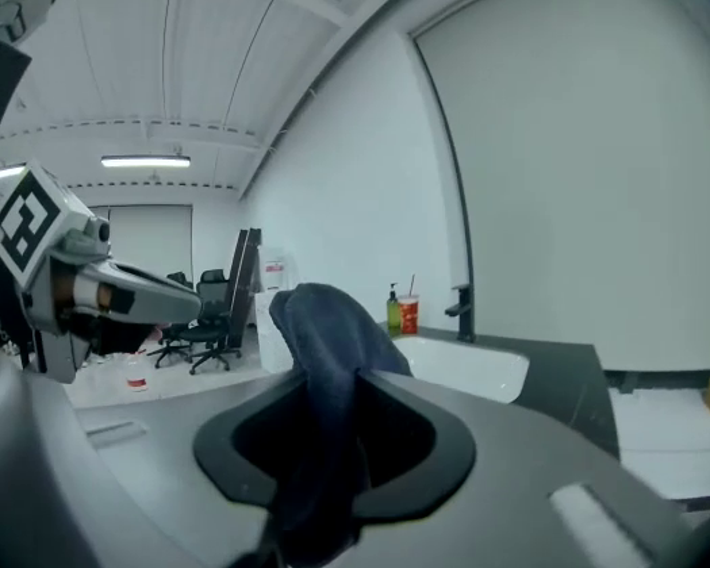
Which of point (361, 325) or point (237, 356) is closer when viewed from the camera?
point (361, 325)

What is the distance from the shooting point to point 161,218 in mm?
2612

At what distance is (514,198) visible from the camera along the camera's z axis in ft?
2.283

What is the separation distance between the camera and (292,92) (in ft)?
4.380

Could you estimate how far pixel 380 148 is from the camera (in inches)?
39.05

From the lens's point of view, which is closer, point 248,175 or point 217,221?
point 248,175

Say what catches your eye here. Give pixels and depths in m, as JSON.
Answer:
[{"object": "dark blue cloth", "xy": [319, 334], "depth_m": 0.103}]

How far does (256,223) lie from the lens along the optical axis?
2.771m

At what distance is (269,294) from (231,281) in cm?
104.5

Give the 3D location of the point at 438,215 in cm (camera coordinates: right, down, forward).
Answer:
(36.4, -29.2, 82.2)

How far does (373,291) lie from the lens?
1.157m

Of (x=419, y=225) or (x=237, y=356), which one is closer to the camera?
(x=419, y=225)

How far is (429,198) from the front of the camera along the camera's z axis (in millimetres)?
841

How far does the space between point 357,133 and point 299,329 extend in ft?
4.560

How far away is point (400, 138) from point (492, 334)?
1046 mm

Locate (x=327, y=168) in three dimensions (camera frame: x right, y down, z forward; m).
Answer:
(-0.193, -0.856, 1.364)

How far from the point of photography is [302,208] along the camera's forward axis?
5.537 feet

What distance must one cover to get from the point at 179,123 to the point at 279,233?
1765mm
